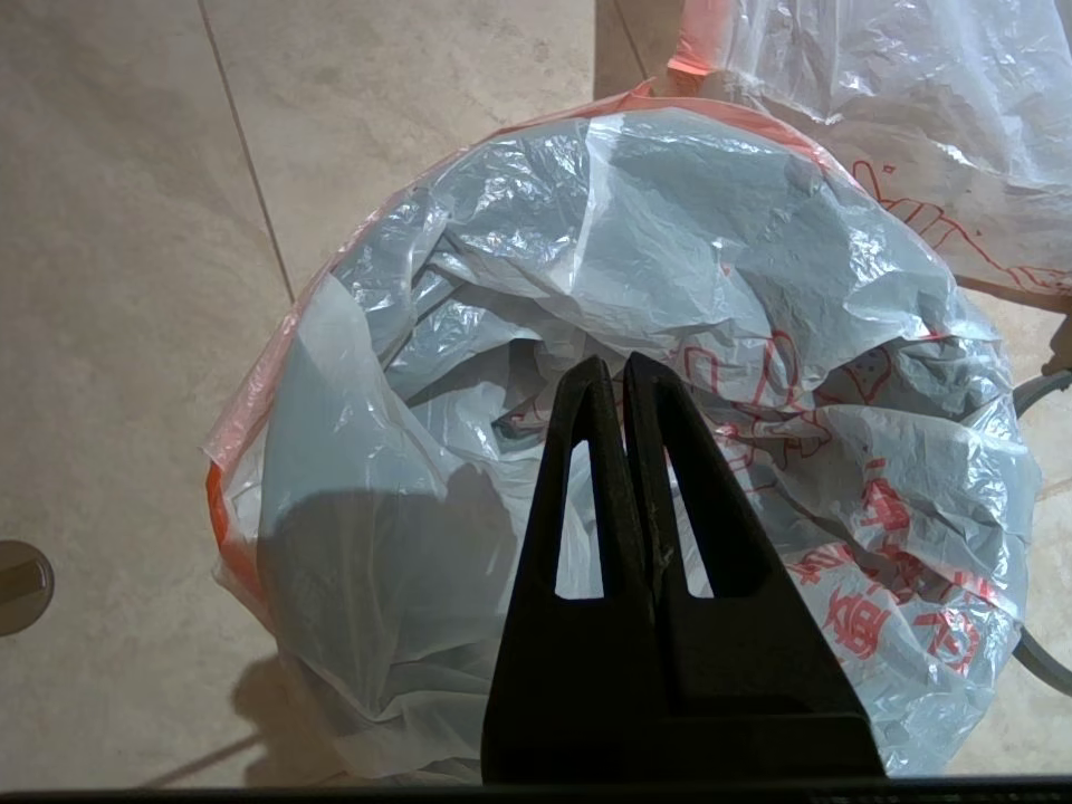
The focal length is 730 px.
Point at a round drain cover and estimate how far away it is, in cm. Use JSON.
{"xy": [2, 584], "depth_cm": 46.2}
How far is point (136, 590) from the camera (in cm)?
47.1
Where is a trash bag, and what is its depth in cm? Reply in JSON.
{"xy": [1021, 118], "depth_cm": 40.1}
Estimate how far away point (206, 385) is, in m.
0.501
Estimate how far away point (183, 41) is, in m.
0.549
